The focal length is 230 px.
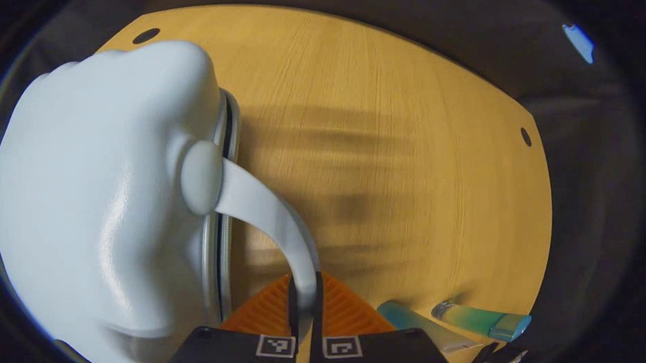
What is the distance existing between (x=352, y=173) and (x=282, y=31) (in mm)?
271

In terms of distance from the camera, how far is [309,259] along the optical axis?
0.398 ft

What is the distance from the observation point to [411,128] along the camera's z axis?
284 millimetres

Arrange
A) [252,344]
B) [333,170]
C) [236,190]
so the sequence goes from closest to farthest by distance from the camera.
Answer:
[252,344] → [236,190] → [333,170]

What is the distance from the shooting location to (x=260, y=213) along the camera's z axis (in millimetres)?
115

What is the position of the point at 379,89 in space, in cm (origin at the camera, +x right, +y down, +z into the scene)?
(8.2, -14.8, 28.4)

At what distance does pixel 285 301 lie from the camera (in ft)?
0.33

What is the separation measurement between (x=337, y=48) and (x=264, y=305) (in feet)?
1.19

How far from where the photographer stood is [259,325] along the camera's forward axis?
0.254 feet

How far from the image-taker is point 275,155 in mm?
230

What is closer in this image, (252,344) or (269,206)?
(252,344)

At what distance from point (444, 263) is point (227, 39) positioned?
477mm

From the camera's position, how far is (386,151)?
0.872 ft

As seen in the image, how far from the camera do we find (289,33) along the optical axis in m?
0.27

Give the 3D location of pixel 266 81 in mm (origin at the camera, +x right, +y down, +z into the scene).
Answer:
(-67, -141, 242)

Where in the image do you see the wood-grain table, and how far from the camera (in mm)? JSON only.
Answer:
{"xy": [408, 162], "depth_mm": 272}

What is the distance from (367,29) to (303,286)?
452mm
